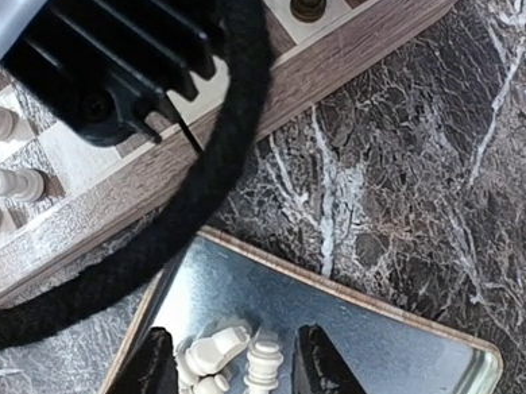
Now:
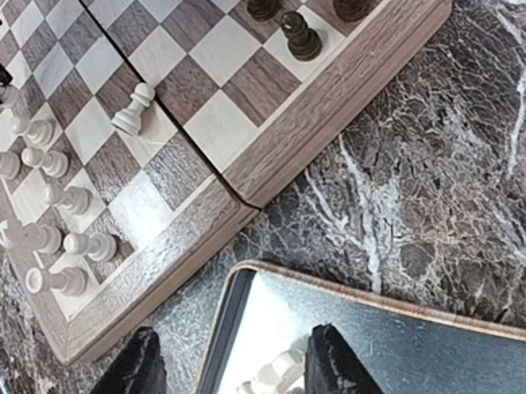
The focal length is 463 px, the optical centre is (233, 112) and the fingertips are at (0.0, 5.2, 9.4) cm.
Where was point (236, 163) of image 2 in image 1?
[207, 118]
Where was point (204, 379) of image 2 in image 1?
[129, 347]
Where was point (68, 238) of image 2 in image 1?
out of view
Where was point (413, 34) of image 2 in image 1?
[418, 26]
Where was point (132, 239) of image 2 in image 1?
[65, 182]
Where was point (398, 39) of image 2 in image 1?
[405, 27]
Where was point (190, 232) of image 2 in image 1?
[141, 186]
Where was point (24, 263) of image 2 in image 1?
out of view
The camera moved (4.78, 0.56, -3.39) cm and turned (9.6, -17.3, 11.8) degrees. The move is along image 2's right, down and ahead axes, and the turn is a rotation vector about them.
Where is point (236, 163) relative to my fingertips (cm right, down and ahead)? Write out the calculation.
Match in image 1: (207, 118)
Lens distortion: small
Corrected for the turn = (207, 118) rotated by (-9.6, 17.3, -11.8) degrees = (360, 188)
Disparity in x = 360 - 236 = 124 px
Pixels from centre = 360 - 233 = 127 px
Depth = (focal length * move right - pixels from centre * move ahead) / disparity = (463 * 4.78 - 127 * (-3.39)) / 124 = (2213.14 - (-430.53)) / 124 = 2643.67 / 124 = 21.3 cm
Right of the camera = (x - centre x) * depth / focal length = (236 - 233) * 21.3 / 463 = 0.1 cm
Down from the camera = (y - centre y) * depth / focal length = (163 - 112) * 21.3 / 463 = 2.3 cm
From the fingertips = (right, down, depth) - fingertips = (0.1, 2.3, 21.3) - (0.0, 5.2, 9.4) = (0.1, -2.9, 11.9) cm
If I closed now, would that point be between the fingertips? no
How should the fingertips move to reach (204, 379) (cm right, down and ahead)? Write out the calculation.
Match in image 1: (129, 347)
Lens distortion: large, but it mostly cancels out here
Corrected for the turn = (129, 347) rotated by (-9.6, 17.3, -11.8) degrees = (330, 456)
Disparity in x = 330 - 204 = 126 px
Pixels from centre = 330 - 233 = 97 px
Depth = (focal length * move right - pixels from centre * move ahead) / disparity = (463 * 4.78 - 97 * (-3.39)) / 126 = (2213.14 - (-328.83)) / 126 = 2541.97 / 126 = 20.2 cm
Right of the camera ≈ -1.4 cm
Down from the camera ≈ 13.1 cm
From the fingertips = (right, down, depth) - fingertips = (-1.4, 13.1, 20.2) - (0.0, 5.2, 9.4) = (-1.4, 7.9, 10.8) cm
If I closed now, would that point be between the fingertips? no
